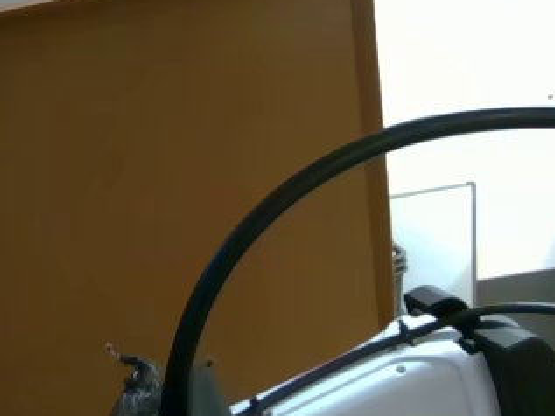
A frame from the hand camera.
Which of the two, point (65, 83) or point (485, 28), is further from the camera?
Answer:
point (485, 28)
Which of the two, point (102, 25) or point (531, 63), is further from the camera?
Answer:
point (531, 63)
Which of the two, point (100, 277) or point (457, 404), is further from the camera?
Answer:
point (100, 277)
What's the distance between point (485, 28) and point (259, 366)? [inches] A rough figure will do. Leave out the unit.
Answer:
82
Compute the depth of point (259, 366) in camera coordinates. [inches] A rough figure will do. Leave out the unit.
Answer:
37
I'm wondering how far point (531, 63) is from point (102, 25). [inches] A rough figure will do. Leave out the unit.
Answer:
90
